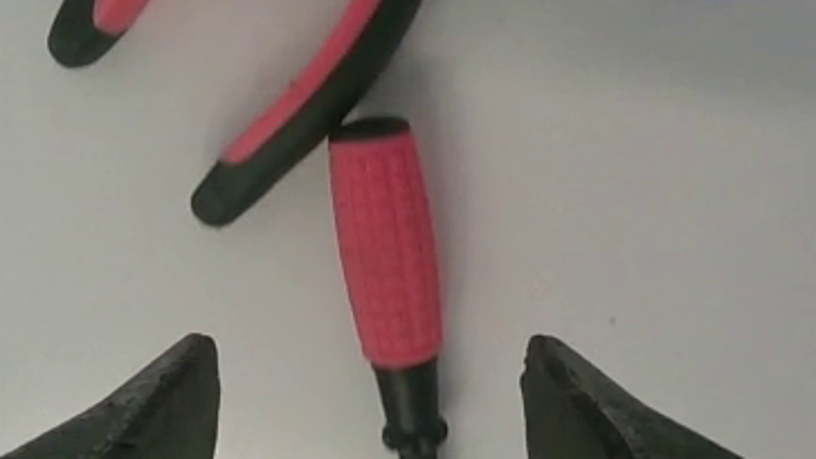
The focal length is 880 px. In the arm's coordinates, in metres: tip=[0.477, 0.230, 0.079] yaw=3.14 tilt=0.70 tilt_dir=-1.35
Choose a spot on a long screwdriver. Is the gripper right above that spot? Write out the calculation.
Long screwdriver: pixel (381, 190)
Spot straight below the gripper: (411, 279)
Offset right in the image ≈ -0.007 m
Offset up in the image ≈ 0.021 m
Image right, in the arm's axes = (cos(yaw), sin(yaw)) = (cos(3.14), sin(3.14)) = (-1.000, 0.002)
Image up, in the arm's axes = (-sin(yaw), cos(yaw)) = (-0.002, -1.000)
Move = offset right · image right + offset up · image up = -0.007 · (-1.000, 0.002) + 0.021 · (-0.002, -1.000) = (0.007, -0.021) m
New position = tip + move = (0.477, 0.230) + (0.007, -0.021) = (0.484, 0.209) m
Distance to move = √(0.007² + (-0.021)²) = 0.022 m
Lined up (within 0.02 m)? 0.022 ≥ 0.02, so no
